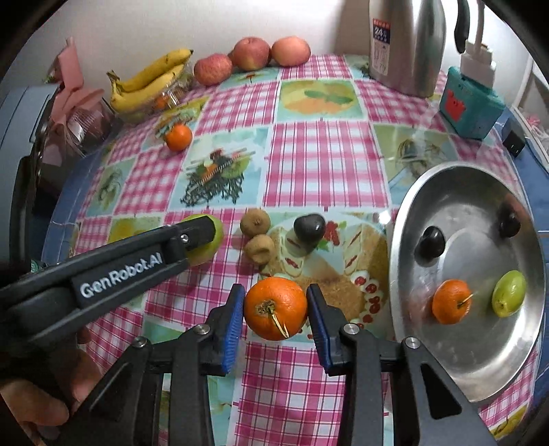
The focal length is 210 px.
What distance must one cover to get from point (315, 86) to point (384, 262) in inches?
10.72

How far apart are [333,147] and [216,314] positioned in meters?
0.203

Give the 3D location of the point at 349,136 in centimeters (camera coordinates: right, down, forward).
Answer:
(8.8, -11.5, 21.3)

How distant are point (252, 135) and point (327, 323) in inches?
9.37

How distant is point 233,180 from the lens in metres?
0.224

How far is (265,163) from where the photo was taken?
222mm

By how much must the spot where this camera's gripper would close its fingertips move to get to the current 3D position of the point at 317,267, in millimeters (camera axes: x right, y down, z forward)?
(36, -10, 44)

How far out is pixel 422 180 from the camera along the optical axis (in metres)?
0.143

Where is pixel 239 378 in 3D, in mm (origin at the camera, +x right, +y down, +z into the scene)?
(-29, 123, 150)

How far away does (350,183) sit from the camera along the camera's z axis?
0.632ft

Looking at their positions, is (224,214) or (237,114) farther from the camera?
(237,114)

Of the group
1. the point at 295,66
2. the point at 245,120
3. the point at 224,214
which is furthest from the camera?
the point at 295,66

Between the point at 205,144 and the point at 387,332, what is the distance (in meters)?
0.301

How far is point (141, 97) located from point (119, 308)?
1.282ft

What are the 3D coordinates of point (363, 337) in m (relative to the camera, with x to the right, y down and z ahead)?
(0.034, 0.038, 0.068)

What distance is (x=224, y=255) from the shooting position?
0.641 feet

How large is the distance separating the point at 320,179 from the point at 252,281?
0.118 meters

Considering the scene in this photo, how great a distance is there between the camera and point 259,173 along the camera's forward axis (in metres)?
0.220

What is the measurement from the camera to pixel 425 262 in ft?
0.491

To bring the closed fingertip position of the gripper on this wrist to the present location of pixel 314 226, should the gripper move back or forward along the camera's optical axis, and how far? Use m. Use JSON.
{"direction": "forward", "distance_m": 0.037}

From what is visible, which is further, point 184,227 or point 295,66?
point 295,66

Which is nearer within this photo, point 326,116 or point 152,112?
point 326,116

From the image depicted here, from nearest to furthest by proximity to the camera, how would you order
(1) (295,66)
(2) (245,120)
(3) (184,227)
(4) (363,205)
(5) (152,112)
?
(3) (184,227) < (4) (363,205) < (2) (245,120) < (1) (295,66) < (5) (152,112)

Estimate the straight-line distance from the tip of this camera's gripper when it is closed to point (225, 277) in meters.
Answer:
0.074

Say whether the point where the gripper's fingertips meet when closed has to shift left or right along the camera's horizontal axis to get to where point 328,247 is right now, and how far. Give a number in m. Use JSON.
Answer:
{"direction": "right", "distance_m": 0.047}

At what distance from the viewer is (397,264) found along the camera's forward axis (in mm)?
128

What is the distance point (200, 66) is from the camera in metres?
0.289
